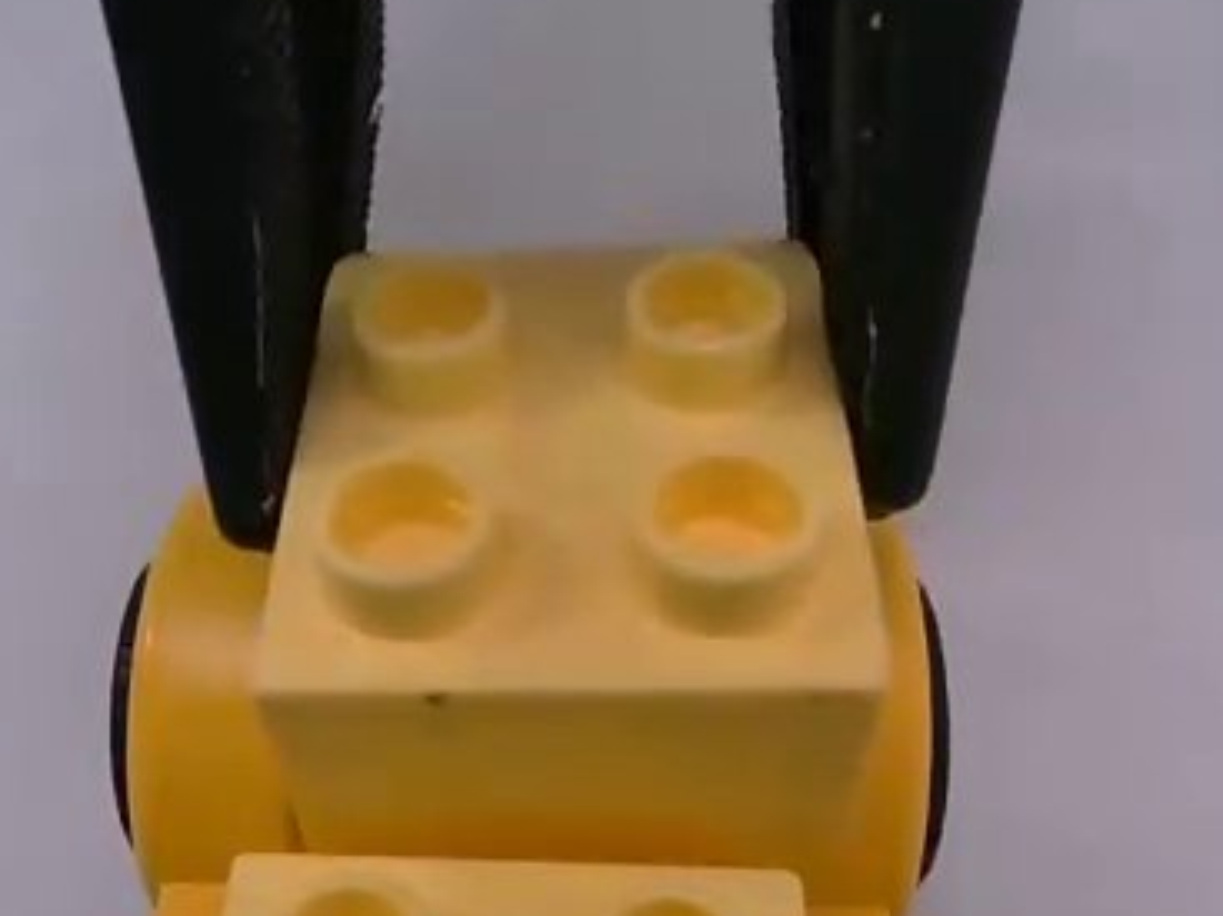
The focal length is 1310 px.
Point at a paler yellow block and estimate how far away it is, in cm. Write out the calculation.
Location: (571, 607)
Edges: (280, 535), (872, 564)
Apparent size = √((872 − 280)² + (564 − 535)²) = 593 px
Actual size ≈ 3.3 cm
Distance from the camera = focal length × actual size ÷ apparent size = 1310 × 3.3 ÷ 593 = 7.3 cm
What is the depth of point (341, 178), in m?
0.090
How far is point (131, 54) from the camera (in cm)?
6.8
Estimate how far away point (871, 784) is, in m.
0.087
